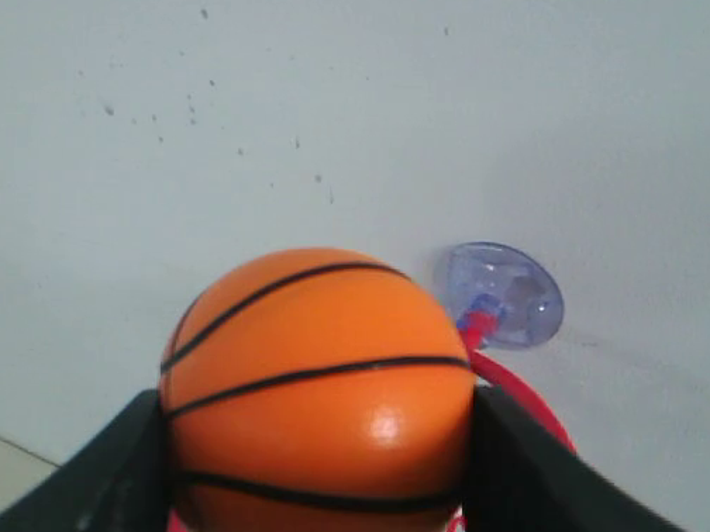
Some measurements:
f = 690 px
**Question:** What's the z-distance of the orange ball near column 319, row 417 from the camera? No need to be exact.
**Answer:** about 100 millimetres

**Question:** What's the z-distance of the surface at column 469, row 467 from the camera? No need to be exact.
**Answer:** about 113 millimetres

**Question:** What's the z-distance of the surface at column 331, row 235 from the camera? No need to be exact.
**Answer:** about 247 millimetres

